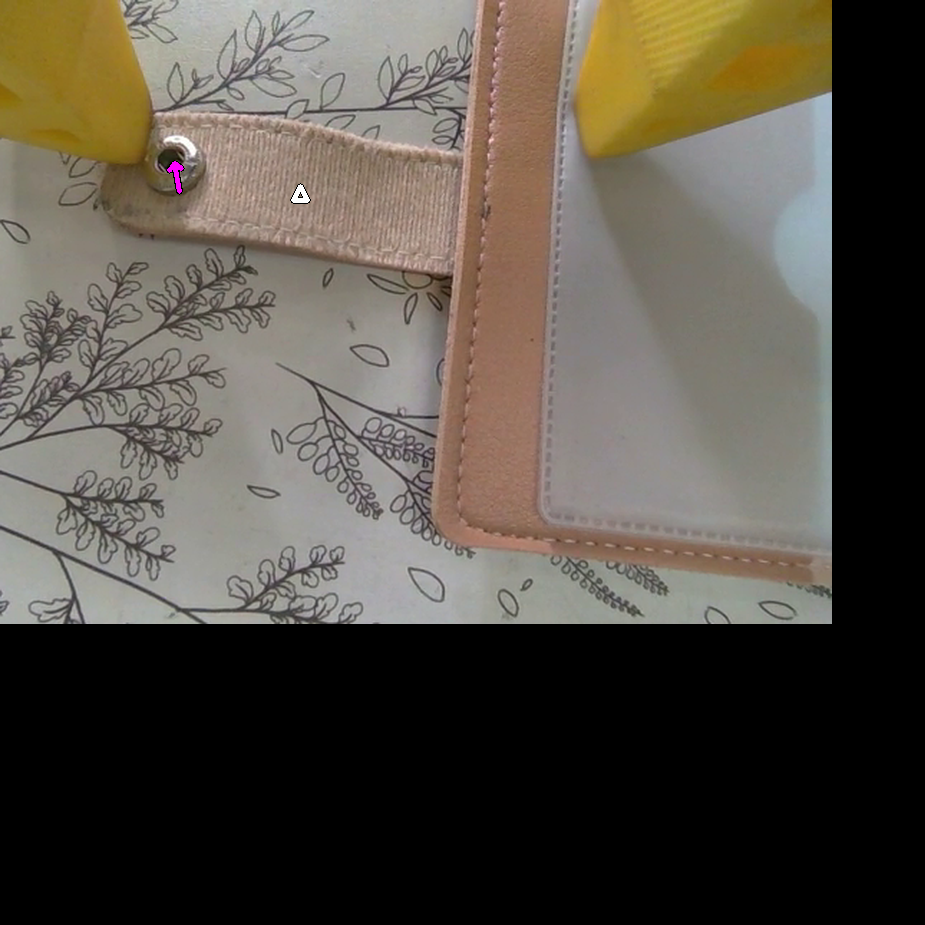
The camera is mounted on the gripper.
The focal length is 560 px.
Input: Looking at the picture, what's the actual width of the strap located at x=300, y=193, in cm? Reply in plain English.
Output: Something like 2.3 centimeters.
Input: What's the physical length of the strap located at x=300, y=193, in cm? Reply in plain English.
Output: It's 5.6 centimeters long.
